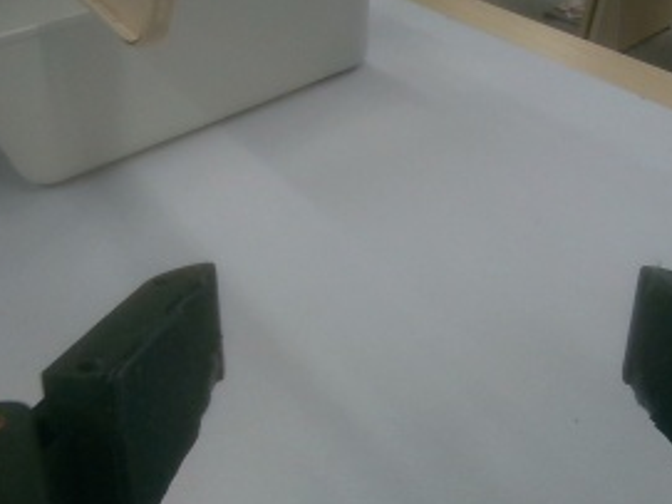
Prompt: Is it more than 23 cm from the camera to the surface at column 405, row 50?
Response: Yes.

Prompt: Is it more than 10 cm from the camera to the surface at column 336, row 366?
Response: Yes.

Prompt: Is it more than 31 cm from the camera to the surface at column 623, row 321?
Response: No.

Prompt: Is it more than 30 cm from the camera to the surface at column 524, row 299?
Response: No.

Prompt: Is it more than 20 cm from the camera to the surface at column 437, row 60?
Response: Yes.

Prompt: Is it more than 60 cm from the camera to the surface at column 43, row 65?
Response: No.

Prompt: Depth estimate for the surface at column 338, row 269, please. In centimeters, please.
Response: About 28 cm.

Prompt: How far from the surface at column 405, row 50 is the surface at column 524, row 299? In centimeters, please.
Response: About 27 cm.

